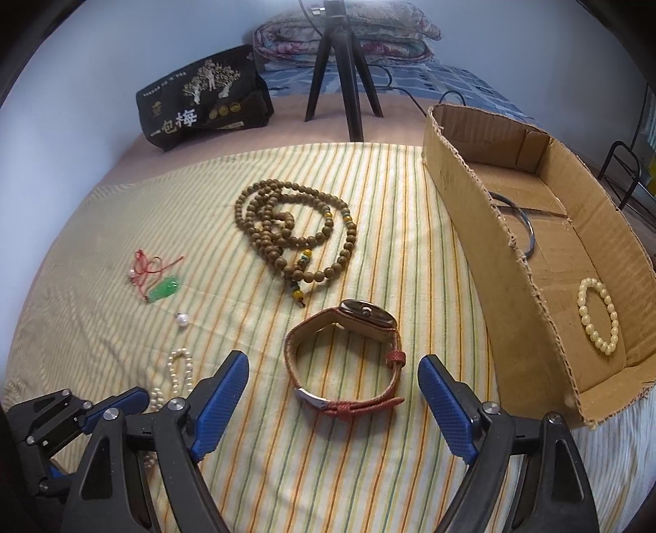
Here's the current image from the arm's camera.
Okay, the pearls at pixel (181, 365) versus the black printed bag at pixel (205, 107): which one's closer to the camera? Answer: pearls
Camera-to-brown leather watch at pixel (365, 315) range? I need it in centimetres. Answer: 12.0
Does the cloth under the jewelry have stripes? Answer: Yes, it's striped
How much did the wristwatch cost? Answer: The photo doesn't show the watch's price, so I can't tell.
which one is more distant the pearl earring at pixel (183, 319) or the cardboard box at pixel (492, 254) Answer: pearl earring
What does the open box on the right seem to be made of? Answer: Corrugated cardboard
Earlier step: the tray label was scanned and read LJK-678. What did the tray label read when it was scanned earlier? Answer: The tray label read LJK-678.
